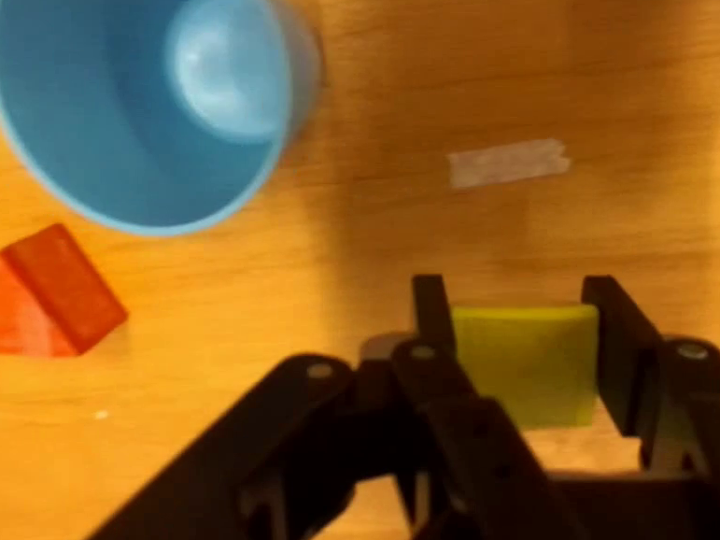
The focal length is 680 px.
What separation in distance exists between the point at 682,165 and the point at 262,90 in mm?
155

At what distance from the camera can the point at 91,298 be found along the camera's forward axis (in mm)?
288

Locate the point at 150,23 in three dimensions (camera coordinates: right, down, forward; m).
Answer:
(-0.072, -0.085, 0.240)

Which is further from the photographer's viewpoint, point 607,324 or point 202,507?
point 607,324

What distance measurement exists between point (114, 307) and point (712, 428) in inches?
10.00

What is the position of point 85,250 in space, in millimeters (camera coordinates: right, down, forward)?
(-114, -8, 294)

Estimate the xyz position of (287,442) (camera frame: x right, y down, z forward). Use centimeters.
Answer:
(-1.0, 2.5, 10.0)

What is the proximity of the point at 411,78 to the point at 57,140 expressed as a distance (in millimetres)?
119

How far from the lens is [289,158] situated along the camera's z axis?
265 mm

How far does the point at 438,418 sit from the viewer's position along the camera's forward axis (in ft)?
0.32

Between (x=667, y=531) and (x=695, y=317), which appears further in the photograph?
(x=695, y=317)

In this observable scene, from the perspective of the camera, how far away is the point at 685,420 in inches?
3.85

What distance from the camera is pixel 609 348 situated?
0.15 metres

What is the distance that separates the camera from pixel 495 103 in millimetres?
245

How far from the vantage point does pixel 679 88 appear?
23.1 cm

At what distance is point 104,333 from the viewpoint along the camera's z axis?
0.29 metres

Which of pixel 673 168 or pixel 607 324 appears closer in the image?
pixel 607 324

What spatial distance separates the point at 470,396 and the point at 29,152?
14.6cm

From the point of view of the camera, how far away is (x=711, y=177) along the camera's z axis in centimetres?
23.7

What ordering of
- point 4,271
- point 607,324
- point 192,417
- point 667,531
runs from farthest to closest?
point 192,417, point 4,271, point 607,324, point 667,531

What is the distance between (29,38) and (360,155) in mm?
115

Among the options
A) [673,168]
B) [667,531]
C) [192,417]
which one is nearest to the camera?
[667,531]

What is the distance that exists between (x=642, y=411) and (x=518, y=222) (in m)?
0.13
